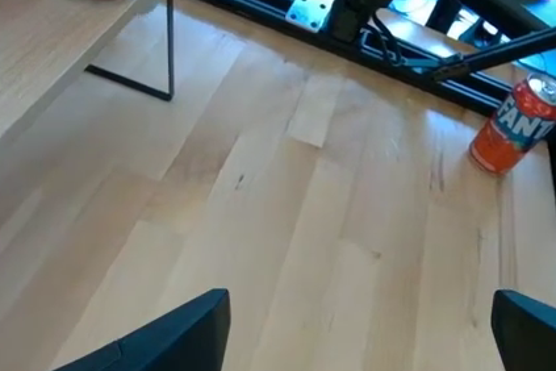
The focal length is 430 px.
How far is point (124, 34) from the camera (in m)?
0.515
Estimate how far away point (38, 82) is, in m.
0.262
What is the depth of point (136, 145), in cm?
43.6
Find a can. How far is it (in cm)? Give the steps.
Position in the image: (519, 124)
Edges: (499, 107), (538, 140)
Size in pixels = √((538 − 499)² + (140 − 107)²) = 51 px
Actual size ≈ 6.1 cm
Depth = focal length × actual size / size in pixels = 430 × 6.1 / 51 = 51.4 cm
